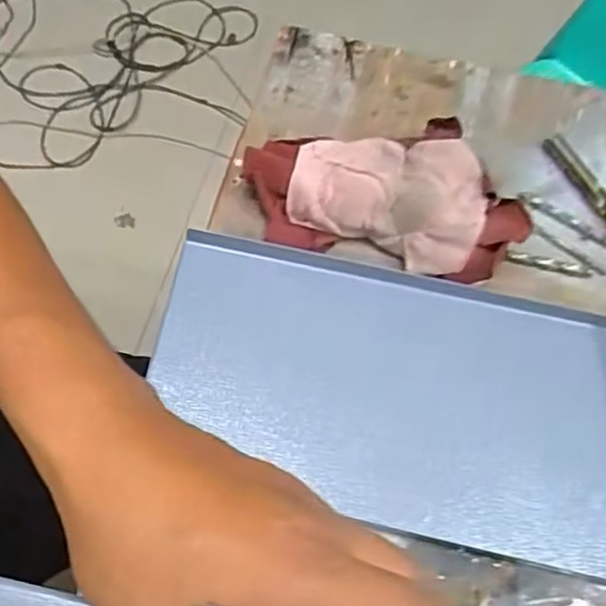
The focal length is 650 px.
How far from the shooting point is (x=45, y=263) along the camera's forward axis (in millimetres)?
289

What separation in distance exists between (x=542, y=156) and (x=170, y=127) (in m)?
0.972

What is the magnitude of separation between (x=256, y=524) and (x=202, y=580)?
0.087ft

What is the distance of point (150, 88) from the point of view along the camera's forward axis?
1.353 meters

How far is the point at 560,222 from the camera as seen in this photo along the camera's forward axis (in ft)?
1.546

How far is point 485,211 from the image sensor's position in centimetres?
43.2

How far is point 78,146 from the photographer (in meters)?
1.305

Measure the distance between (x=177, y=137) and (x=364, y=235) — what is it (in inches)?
38.23

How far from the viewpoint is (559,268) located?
45.9cm

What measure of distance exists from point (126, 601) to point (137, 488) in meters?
0.038

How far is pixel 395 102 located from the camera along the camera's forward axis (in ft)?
1.662

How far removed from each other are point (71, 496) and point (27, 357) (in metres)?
0.061

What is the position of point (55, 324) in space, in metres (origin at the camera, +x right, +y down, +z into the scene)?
(-0.102, 0.009, 0.252)

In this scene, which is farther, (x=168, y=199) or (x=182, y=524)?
(x=168, y=199)

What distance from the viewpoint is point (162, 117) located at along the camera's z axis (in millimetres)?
1338

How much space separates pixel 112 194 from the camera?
4.015ft

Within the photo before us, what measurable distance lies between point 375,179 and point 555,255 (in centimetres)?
13.3

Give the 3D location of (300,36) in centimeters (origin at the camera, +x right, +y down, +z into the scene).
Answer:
(-0.9, -19.8, 52.5)

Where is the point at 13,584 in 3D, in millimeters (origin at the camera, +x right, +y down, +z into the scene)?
(-114, 110, 227)
